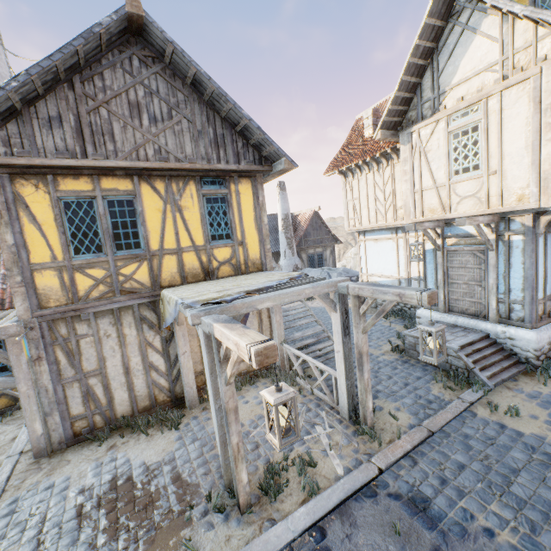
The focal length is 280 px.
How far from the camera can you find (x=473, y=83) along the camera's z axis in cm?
730

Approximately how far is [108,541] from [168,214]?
602cm

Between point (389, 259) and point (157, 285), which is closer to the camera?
point (157, 285)

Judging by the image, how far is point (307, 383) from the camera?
7.32 meters

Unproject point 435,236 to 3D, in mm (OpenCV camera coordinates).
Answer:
(5013, -1230, 8648)

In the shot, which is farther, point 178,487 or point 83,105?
point 83,105

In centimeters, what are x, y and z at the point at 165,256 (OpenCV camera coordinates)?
(-271, -46, 681)

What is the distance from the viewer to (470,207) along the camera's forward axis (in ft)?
25.1

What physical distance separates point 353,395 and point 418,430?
1.31 metres

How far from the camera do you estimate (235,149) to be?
729cm

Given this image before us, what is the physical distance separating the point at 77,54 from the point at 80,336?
5576 mm

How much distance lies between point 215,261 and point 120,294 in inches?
93.8

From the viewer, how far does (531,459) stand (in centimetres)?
447

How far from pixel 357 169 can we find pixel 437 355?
34.3 feet

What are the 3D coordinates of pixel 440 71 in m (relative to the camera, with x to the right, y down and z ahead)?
(4.77, -5.91, 7.97)

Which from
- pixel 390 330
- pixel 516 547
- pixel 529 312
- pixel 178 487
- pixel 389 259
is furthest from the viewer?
pixel 389 259

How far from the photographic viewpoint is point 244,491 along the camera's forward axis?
4.09 meters

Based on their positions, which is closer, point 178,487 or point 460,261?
point 178,487

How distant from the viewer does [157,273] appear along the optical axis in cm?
672

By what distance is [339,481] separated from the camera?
173 inches

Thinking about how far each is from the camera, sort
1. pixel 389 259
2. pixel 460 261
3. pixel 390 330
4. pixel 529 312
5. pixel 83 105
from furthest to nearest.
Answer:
pixel 389 259
pixel 390 330
pixel 460 261
pixel 529 312
pixel 83 105

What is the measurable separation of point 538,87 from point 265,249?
724 centimetres

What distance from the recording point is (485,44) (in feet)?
22.8
